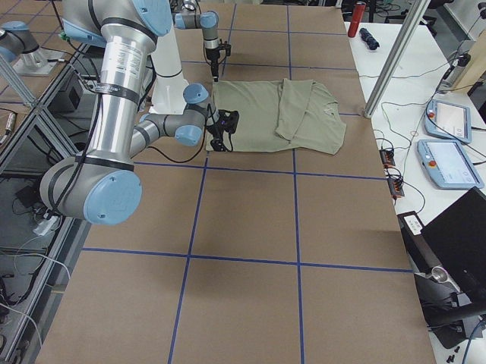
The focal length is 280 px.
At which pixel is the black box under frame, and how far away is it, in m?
(64, 101), 2.386 m
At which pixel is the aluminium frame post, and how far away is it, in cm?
(417, 12), 102.1 cm
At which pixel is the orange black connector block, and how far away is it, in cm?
(386, 155), 137.7 cm
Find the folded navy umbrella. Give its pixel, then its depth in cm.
(368, 38), 203.1 cm
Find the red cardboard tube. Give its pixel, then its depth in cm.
(358, 12), 195.6 cm
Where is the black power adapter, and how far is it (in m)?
(411, 224), 1.138 m
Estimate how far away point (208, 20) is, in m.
1.34
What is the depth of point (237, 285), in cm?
96.3
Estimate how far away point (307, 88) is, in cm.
156.7
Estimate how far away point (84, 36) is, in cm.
64.0
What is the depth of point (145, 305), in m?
0.93
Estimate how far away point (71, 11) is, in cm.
62.7
